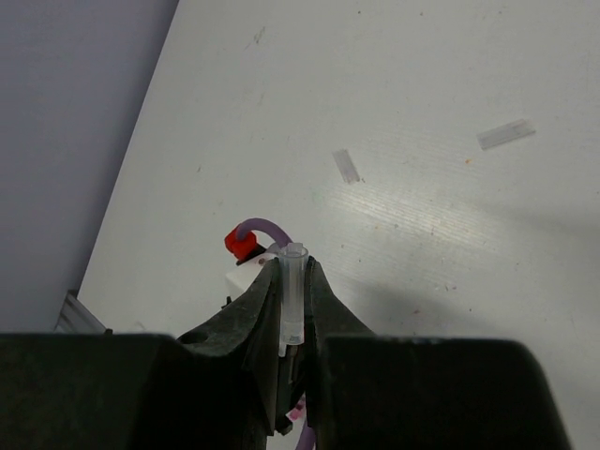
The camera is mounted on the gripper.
Check: pixel (x=174, y=288) nearer than 10 inches to camera? (Y/N) N
How far away from the viewer does pixel (x=184, y=304) sit? (Unit: inches) Answer in a sentence. It's 20.9 inches away.
Need depth of pixel (x=360, y=134) from the camera. (Unit: inches) Answer in a sentence. I'd say 16.5 inches.
Work out how far pixel (x=138, y=97) is from the camera's viewpoint. (Unit: inches) Tell me briefly. About 27.4 inches from the camera.
Tell me the distance from the viewpoint to pixel (x=462, y=91). (Unit: inches) Answer in a sentence. Pixel (x=462, y=91) sits about 14.3 inches away.
